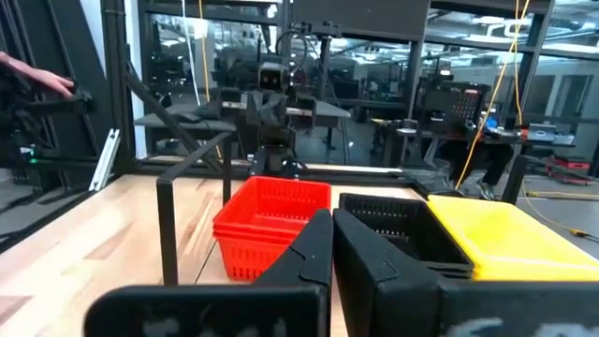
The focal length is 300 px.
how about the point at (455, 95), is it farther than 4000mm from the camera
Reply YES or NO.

NO

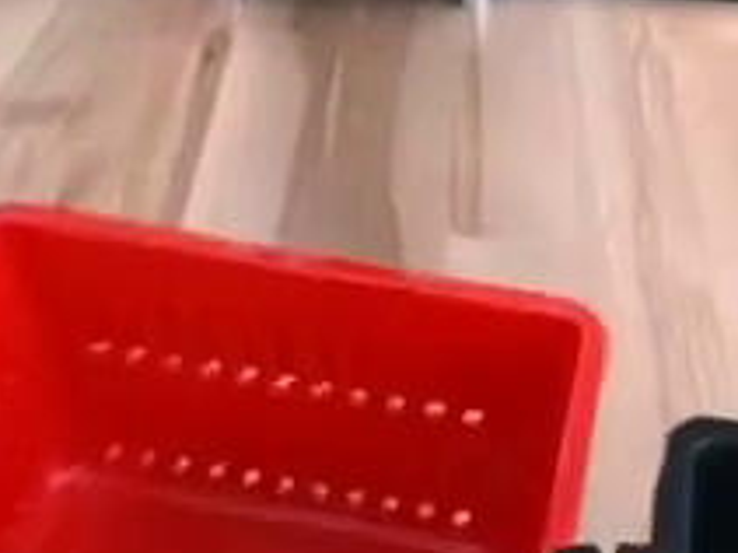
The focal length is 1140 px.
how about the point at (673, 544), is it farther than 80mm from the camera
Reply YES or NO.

YES

